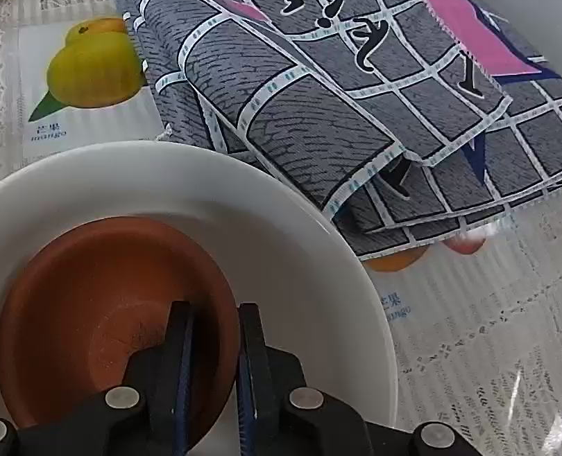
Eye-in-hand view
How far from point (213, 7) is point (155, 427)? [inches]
6.0 inches.

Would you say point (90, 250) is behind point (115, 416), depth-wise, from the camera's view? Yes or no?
Yes.

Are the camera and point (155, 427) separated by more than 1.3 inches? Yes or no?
Yes.

